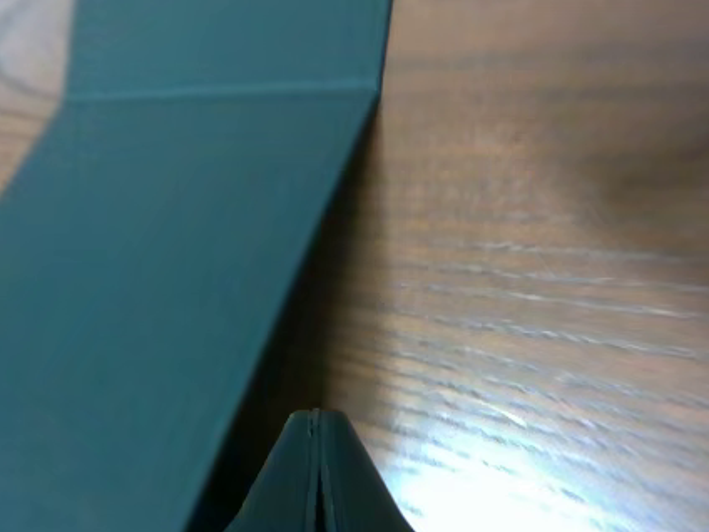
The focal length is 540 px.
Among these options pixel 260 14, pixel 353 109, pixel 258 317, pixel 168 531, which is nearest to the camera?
pixel 168 531

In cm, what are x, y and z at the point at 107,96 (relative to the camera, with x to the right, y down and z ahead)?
(-12.4, -8.5, 26.1)

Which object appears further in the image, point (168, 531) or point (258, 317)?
point (258, 317)

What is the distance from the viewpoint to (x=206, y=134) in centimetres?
21.1

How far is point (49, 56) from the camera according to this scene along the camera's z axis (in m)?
0.29

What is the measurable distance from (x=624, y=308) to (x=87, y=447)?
0.16 meters

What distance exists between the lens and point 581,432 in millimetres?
150

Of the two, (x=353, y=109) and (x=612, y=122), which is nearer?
(x=612, y=122)

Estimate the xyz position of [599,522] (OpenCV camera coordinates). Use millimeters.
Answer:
(64, 67, 147)

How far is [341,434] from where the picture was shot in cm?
8.5

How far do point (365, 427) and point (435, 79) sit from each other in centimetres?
11.6

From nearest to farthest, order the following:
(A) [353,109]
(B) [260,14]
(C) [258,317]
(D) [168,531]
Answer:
(D) [168,531] < (C) [258,317] < (A) [353,109] < (B) [260,14]

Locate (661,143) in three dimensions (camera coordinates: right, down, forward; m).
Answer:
(0.077, -0.031, 0.141)

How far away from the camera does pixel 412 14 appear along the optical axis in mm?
177

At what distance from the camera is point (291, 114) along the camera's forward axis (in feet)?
0.64

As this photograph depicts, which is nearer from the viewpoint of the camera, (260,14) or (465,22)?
(465,22)

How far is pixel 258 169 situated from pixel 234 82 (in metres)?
0.05

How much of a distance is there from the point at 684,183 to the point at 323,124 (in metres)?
0.11

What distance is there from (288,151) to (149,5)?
126mm

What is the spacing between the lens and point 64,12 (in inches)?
11.28

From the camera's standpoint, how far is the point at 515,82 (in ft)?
0.52

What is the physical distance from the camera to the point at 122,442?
0.502 feet

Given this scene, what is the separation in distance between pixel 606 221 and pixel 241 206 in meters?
0.11
